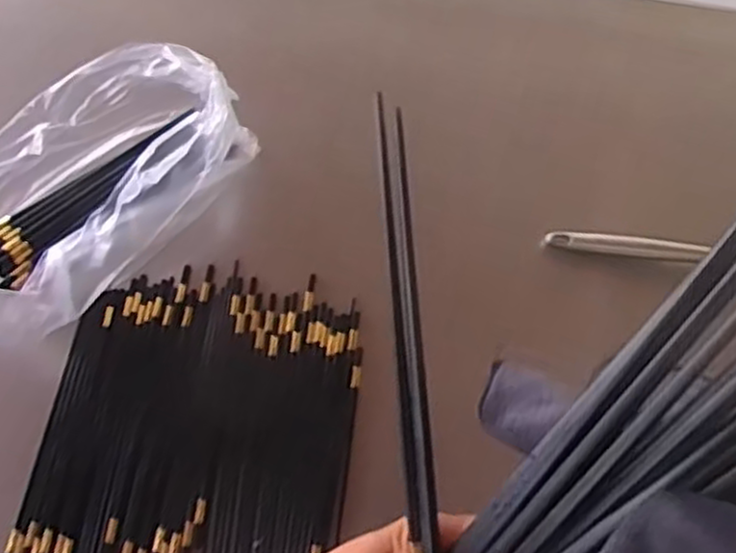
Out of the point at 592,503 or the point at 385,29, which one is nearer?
the point at 592,503

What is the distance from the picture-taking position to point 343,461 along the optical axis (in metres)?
0.705

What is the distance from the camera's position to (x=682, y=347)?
0.315m

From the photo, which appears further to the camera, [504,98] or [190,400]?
[504,98]

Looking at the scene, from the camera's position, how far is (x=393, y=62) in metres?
0.923

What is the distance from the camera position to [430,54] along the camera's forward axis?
931 mm

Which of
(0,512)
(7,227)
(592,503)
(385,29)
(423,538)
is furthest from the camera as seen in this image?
(385,29)

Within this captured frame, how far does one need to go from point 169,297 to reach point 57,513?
21.8cm

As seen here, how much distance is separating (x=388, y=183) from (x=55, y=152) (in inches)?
19.36

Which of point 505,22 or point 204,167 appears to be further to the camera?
point 505,22

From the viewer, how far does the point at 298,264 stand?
0.773 meters

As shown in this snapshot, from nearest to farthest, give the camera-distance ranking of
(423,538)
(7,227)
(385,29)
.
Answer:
(423,538) → (7,227) → (385,29)

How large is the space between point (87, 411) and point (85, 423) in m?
0.010

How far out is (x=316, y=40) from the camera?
35.94 inches

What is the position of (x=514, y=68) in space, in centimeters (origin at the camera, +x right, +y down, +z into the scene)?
(17.5, -25.2, 93.7)

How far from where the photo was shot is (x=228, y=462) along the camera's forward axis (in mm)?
696

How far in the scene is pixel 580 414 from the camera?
336 mm

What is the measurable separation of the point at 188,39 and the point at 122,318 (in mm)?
356

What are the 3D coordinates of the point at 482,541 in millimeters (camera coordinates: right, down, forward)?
(49, 117, 361)

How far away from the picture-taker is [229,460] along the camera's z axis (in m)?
0.697

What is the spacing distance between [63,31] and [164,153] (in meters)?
0.264

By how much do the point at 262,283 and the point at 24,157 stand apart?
274 millimetres

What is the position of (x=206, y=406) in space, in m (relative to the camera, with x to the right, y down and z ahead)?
(-0.151, 0.120, 0.709)
